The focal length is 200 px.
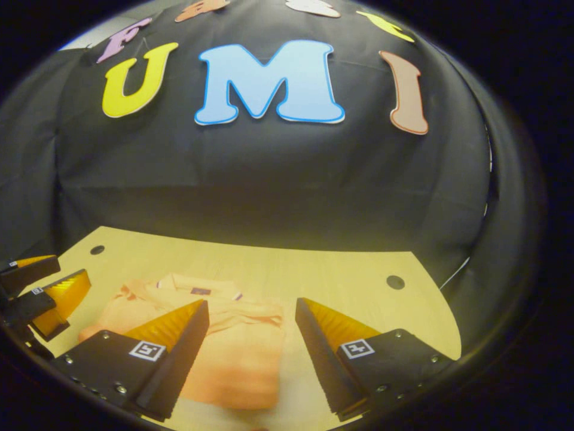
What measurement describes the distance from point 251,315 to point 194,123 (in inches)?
19.17

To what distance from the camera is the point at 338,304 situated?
322 millimetres

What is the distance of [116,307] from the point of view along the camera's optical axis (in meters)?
0.21

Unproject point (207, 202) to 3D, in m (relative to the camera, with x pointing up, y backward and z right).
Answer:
(0.038, -0.452, -0.198)

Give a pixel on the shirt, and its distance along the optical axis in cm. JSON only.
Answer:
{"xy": [227, 353], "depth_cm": 19.9}

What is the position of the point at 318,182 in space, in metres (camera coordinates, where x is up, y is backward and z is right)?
(0.086, -0.441, 0.075)

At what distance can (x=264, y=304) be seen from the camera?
1.008ft

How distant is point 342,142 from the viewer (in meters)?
0.40

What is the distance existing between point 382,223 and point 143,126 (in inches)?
28.80

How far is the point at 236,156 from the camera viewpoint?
0.41 metres

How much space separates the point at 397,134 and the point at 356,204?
0.784ft

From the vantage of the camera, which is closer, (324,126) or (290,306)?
(290,306)

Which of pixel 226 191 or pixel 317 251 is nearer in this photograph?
pixel 226 191

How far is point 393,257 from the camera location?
47.7 cm

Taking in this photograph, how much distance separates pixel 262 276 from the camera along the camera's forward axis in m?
0.39

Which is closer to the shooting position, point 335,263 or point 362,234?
point 335,263

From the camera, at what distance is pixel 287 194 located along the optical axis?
450 millimetres

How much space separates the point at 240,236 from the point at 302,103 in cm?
41.2
